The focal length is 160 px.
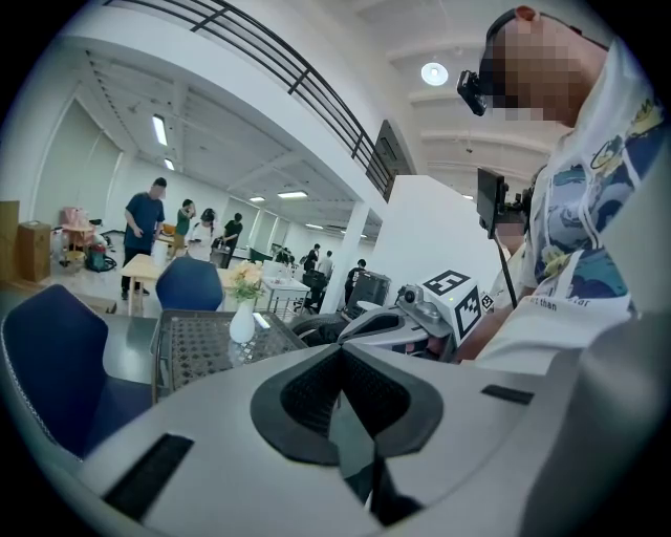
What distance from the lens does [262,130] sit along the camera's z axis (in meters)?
1.86

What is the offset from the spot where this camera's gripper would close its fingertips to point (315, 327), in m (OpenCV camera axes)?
(-0.169, 0.401, 1.026)

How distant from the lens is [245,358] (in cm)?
52.2

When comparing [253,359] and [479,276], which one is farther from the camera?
[479,276]

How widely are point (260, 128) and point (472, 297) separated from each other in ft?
9.91

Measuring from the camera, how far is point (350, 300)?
3.36 m

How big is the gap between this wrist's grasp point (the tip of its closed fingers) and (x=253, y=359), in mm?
632

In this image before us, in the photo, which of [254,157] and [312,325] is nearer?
[312,325]

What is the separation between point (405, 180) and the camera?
12.160 feet

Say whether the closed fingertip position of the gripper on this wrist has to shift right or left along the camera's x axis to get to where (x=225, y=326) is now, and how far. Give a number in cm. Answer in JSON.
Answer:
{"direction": "left", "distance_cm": 54.6}

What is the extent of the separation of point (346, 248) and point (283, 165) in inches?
82.35

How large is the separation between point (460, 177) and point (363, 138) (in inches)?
166.24

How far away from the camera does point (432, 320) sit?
172 millimetres

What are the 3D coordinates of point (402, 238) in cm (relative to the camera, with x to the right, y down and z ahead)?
(154.7, -68.1, 354.8)

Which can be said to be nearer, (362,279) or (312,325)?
(312,325)

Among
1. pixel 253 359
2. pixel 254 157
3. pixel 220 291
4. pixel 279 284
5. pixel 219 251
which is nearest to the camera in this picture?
pixel 253 359

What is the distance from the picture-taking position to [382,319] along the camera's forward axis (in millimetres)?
216

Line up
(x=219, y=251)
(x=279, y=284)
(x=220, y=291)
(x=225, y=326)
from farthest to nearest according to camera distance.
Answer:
(x=219, y=251) > (x=279, y=284) > (x=220, y=291) > (x=225, y=326)

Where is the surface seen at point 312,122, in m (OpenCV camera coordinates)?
(-0.327, -2.010, 1.718)

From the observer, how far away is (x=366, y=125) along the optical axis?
9.036 ft

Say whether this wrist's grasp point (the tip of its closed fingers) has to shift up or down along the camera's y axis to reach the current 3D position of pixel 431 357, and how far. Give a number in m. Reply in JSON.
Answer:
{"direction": "down", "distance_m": 0.065}

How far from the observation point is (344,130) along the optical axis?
230.8cm

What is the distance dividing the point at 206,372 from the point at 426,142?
671.3 centimetres

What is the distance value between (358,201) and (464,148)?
4.09 m

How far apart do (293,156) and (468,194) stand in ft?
19.04

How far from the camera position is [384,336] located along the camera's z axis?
0.575 ft

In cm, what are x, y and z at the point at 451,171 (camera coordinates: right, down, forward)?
(410.8, -344.1, 441.6)
